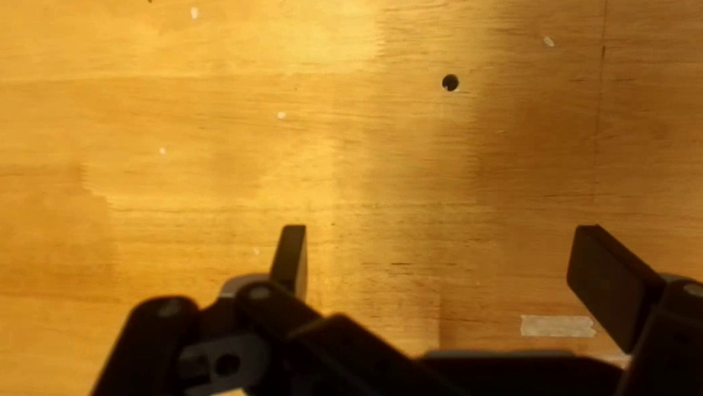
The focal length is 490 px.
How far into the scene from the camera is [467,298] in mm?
297

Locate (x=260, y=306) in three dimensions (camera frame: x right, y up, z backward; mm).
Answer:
(-20, -24, -108)

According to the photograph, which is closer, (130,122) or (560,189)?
(560,189)

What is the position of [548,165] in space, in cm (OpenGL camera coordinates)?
(11.2, 1.8, -27.8)

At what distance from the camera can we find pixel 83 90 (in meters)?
0.335

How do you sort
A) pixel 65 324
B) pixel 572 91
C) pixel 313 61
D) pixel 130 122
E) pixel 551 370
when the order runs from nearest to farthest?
1. pixel 551 370
2. pixel 572 91
3. pixel 313 61
4. pixel 130 122
5. pixel 65 324

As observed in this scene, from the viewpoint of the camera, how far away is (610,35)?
0.864ft

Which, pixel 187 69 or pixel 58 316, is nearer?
pixel 187 69

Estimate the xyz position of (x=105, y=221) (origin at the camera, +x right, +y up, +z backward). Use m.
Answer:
(-0.172, -0.017, -0.344)

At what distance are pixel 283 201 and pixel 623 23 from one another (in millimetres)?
218

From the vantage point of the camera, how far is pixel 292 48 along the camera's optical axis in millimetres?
301

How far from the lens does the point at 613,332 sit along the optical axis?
135 mm

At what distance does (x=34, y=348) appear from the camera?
0.370 m

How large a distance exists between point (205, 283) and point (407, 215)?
0.477ft

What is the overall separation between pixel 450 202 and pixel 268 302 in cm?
19.9

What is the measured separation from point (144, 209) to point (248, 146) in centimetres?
8.8

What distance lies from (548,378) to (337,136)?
22.9 centimetres

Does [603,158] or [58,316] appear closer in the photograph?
[603,158]

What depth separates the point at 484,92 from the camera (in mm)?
281

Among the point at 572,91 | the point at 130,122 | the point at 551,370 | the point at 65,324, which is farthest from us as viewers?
the point at 65,324

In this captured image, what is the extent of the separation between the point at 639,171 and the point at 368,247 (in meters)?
0.159

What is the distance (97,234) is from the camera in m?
0.347

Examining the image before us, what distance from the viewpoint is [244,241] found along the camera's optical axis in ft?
1.062
